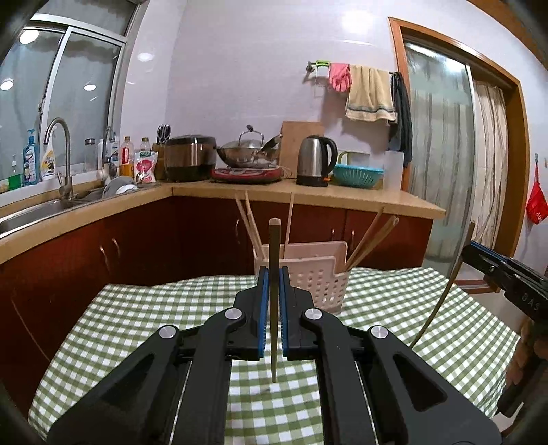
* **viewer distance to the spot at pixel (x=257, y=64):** 109.8 centimeters.
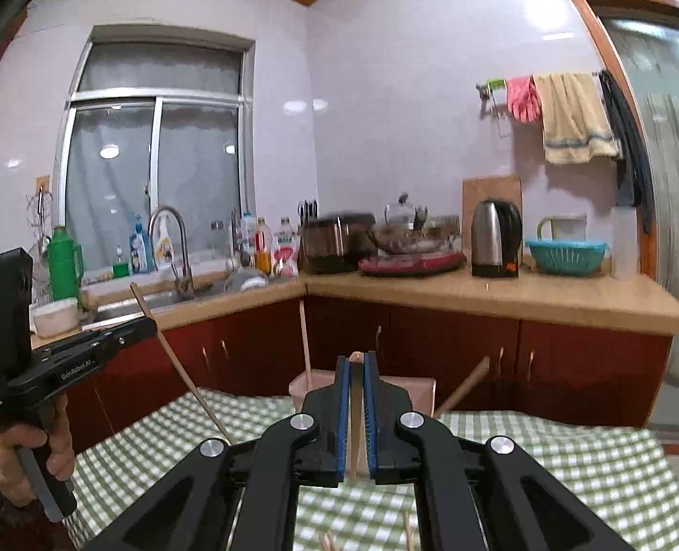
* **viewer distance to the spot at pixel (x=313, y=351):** 106.5 centimeters.
